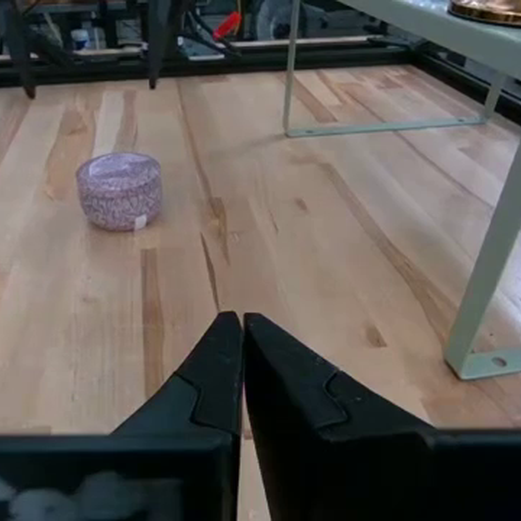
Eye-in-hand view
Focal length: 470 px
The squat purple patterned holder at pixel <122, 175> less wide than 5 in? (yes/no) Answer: Yes
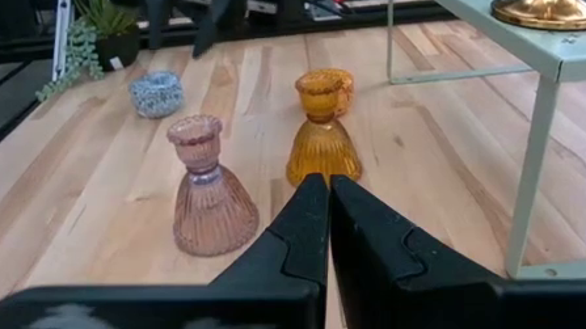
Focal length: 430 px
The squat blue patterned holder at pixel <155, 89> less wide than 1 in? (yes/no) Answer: No
